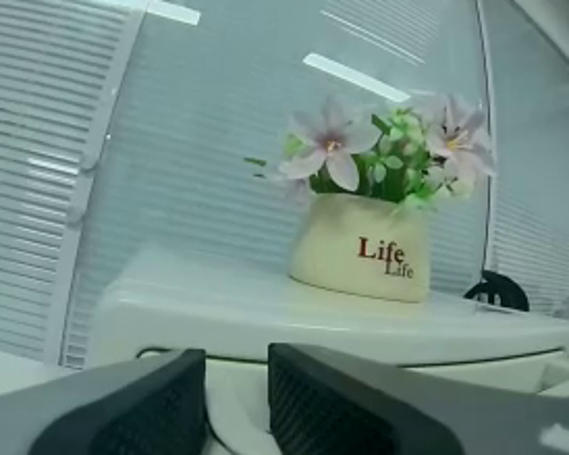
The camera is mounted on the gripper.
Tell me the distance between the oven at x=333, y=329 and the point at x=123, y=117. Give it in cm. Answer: I get 54.9cm.
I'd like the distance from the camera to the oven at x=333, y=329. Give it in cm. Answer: 13.4cm from the camera.
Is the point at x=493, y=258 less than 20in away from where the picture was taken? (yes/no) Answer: no
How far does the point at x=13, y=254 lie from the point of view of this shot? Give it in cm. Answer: That's 43.3cm.
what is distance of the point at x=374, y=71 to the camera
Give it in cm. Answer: Roughly 75.5cm.
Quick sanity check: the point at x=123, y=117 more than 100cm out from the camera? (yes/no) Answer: no
